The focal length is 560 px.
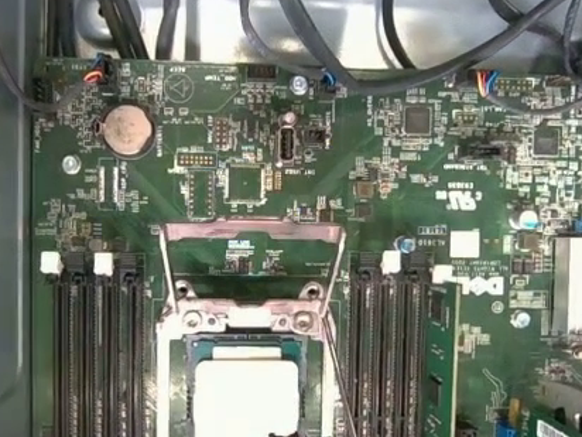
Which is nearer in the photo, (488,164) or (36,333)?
(36,333)

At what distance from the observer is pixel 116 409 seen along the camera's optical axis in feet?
0.755

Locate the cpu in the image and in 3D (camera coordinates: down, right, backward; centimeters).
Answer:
[243, 409], at (8.0, -2.0, -23.0)

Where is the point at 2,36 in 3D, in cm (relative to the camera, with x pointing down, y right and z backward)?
(-6.7, -10.7, -20.5)

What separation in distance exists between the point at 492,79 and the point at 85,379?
0.209 meters

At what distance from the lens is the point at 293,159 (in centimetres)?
22.9

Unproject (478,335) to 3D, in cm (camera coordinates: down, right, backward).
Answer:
(5.2, 8.3, -24.9)

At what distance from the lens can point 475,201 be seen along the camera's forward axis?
249mm

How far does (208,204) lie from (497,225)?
0.419 feet

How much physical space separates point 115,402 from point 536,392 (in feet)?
0.602

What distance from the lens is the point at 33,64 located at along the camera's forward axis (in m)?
0.232

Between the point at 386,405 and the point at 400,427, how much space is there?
12 millimetres

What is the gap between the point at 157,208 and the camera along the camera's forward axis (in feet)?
0.774

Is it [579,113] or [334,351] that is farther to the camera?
[579,113]

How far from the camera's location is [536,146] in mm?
252

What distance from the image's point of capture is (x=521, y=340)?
251mm

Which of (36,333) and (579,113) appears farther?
(579,113)

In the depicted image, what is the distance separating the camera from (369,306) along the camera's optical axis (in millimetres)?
241
